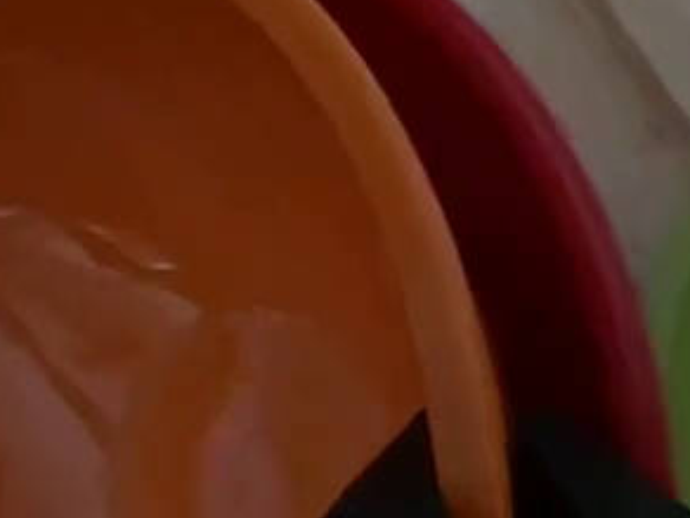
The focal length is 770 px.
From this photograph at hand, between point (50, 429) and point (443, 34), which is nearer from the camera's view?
point (443, 34)

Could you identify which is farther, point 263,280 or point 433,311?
point 263,280

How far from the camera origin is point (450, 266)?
0.081 meters

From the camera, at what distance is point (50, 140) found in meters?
0.166

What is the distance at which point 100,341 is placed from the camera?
6.61 inches

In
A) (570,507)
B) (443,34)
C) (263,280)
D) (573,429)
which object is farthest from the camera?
(263,280)

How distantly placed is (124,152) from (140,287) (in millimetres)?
28

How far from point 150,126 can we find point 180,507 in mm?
75

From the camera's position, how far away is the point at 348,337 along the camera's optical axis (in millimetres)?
133

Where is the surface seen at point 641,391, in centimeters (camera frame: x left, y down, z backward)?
(-4.0, 1.8, -9.8)

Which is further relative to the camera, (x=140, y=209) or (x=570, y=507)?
(x=140, y=209)

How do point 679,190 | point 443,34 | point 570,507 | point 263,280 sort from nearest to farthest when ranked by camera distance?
point 570,507, point 443,34, point 263,280, point 679,190

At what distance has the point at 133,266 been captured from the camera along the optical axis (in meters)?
0.166

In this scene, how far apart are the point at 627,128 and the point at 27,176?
161mm

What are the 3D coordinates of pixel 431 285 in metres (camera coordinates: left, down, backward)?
(-0.009, 0.003, -0.081)

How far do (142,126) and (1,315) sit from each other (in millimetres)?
59

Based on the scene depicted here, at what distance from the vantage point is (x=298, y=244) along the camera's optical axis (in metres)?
0.140

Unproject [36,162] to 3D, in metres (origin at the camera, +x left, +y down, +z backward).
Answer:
(0.065, -0.020, -0.170)

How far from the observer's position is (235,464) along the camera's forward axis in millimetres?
148

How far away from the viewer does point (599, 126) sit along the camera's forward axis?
0.735 feet

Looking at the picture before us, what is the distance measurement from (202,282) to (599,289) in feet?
0.279

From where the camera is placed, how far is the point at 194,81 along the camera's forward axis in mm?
141

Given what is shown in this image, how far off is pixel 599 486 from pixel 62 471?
0.126m
